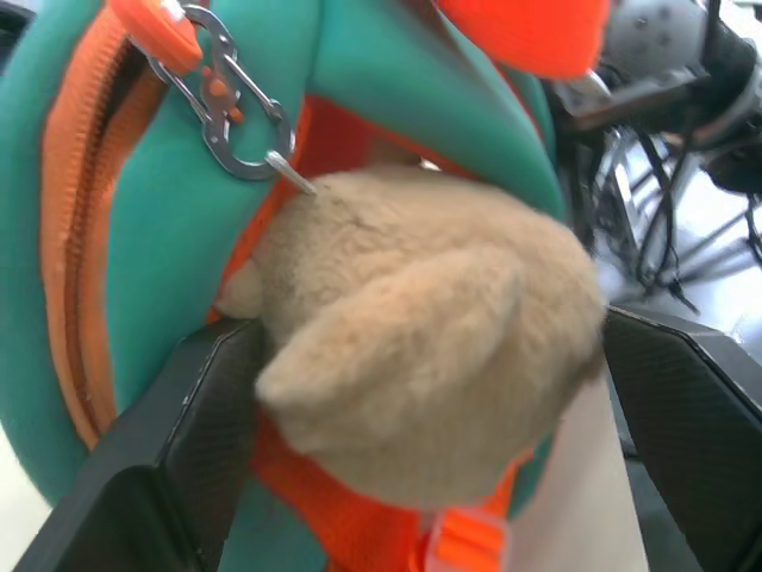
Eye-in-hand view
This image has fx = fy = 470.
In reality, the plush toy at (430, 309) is 6.5 cm wide.
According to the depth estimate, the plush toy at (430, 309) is 6.9 cm from the camera.
